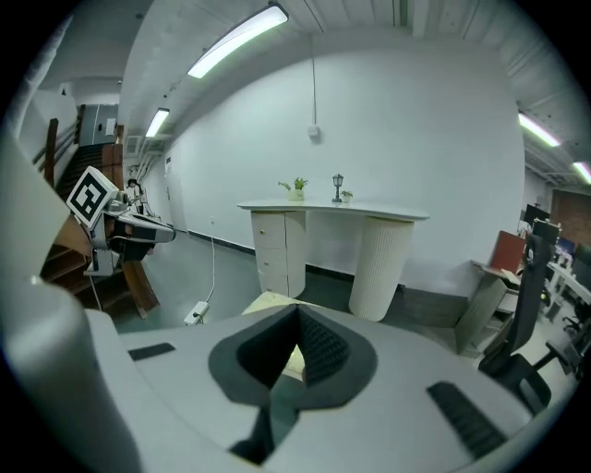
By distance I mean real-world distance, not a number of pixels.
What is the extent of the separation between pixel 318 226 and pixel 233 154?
4.518 ft

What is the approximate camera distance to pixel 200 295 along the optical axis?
110.1 centimetres

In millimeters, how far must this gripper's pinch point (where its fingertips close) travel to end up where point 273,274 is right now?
907

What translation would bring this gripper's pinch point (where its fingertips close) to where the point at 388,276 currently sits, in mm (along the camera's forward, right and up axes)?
(578, 516, -175)

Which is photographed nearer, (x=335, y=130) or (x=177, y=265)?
(x=335, y=130)

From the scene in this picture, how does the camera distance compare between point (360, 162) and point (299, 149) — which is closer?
point (360, 162)

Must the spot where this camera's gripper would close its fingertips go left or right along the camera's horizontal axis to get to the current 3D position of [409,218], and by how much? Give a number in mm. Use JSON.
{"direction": "right", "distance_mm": 489}

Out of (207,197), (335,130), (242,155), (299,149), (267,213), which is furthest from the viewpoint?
(207,197)

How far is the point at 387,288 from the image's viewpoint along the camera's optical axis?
2.335ft

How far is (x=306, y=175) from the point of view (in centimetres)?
121.1

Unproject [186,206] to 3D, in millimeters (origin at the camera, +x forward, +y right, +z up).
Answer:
(2381, -2240, 600)

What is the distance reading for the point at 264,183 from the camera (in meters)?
1.424

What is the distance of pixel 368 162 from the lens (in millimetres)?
952

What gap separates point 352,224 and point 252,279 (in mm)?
1098

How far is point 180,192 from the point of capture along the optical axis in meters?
2.396

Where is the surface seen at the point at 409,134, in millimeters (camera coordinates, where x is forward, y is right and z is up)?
(741, 847, 766)

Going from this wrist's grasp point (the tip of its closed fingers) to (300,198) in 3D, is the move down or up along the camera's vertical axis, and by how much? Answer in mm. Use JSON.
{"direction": "up", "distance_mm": 334}

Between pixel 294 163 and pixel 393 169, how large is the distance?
0.855 m

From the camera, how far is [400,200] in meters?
0.926

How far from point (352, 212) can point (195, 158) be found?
264.8cm

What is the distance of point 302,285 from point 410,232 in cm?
88.5

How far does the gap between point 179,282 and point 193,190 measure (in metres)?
1.699

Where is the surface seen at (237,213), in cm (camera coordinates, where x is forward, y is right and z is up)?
(173.8, -77.9, 29.0)

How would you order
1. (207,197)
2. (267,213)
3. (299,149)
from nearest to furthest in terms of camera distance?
(267,213) < (299,149) < (207,197)

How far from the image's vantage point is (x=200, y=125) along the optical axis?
164.2cm

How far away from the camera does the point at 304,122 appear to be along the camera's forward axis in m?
1.057
